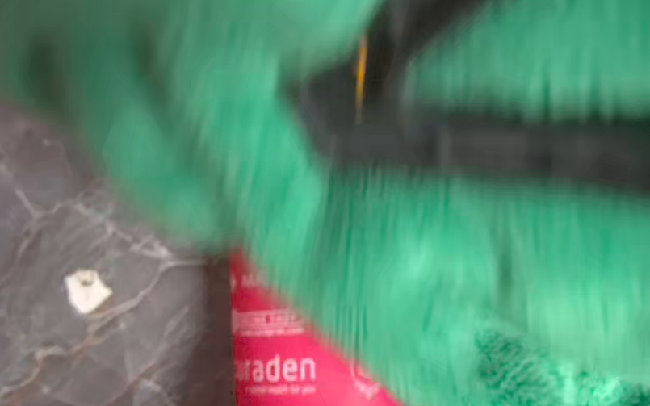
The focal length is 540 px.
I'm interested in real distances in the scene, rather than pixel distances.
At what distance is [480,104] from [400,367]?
0.119 ft

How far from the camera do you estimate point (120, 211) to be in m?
0.10

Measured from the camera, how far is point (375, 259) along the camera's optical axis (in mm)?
74

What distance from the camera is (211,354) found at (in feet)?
0.33

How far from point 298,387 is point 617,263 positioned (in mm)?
45

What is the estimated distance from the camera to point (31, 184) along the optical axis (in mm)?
98

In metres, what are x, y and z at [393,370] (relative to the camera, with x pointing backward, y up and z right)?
(-0.076, -0.023, 0.010)

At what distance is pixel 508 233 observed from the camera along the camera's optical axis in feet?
0.23

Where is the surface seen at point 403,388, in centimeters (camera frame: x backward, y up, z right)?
(-7.8, -2.6, 1.2)

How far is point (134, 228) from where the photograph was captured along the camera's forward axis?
100 millimetres

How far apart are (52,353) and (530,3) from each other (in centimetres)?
9.1

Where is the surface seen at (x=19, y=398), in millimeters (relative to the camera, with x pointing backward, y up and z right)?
(-95, -32, -53)

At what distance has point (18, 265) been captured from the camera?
9.7 centimetres

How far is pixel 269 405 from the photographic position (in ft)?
0.25

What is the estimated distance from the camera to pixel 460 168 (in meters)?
0.07
